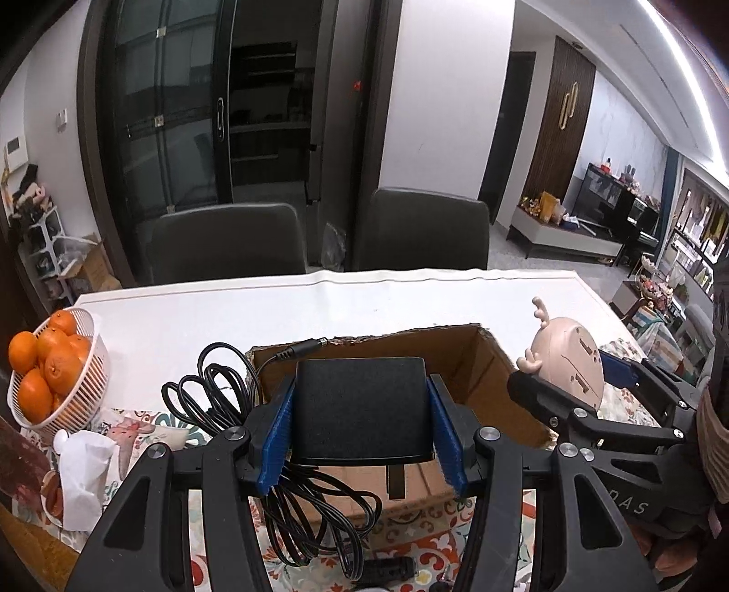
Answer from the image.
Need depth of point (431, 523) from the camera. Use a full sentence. Measured from the camera, point (431, 523) is 0.240 metres away.
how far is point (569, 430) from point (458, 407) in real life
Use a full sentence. The segment joining point (458, 407) and point (569, 430) has a length of 0.053 metres.
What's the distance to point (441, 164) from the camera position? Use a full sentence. From the viewpoint of this photo, point (441, 164) is 1.223 metres away.
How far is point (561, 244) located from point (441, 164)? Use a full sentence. Going straight from point (561, 244) to point (441, 164) covers 1.837 metres.
